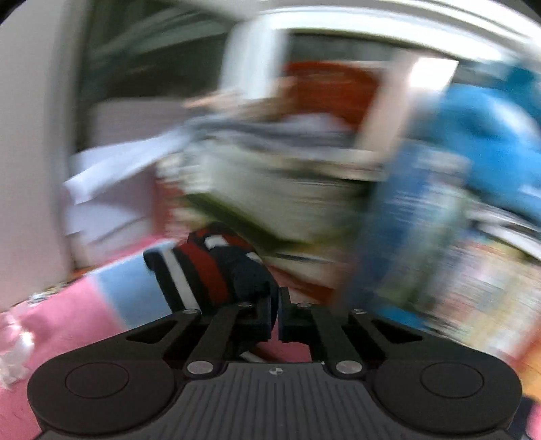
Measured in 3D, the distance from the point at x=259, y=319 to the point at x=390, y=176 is 23.1 centimetres.
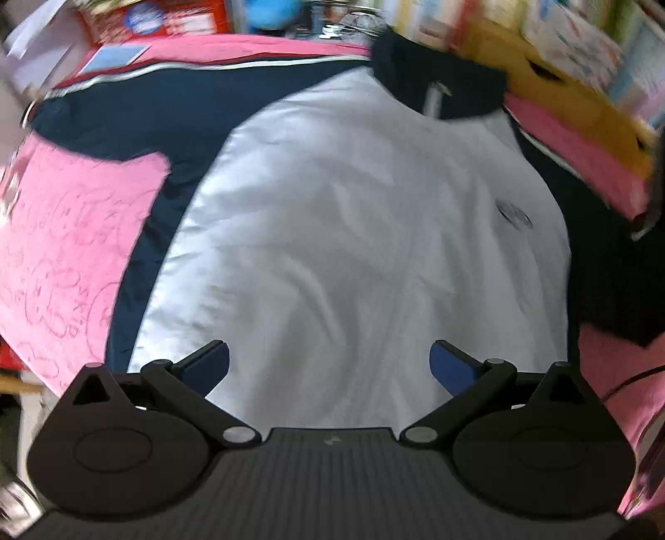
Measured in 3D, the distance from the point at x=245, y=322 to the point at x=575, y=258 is 35.9 centimetres.
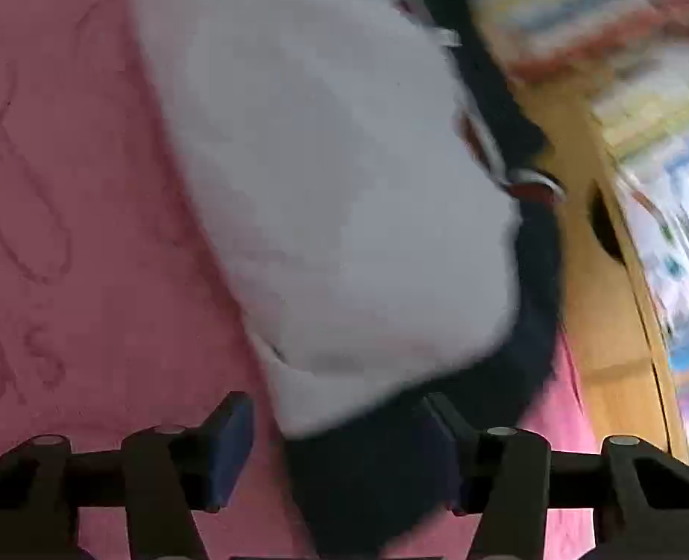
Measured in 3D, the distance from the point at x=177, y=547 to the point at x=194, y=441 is 3.7 centimetres.
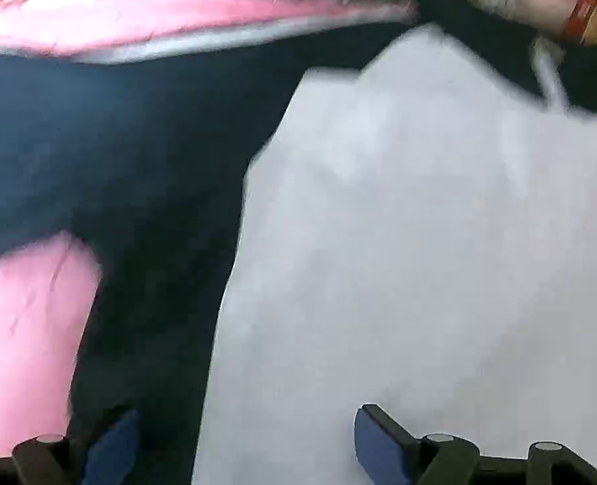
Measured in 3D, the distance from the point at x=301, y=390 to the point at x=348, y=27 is 22.8 centimetres.
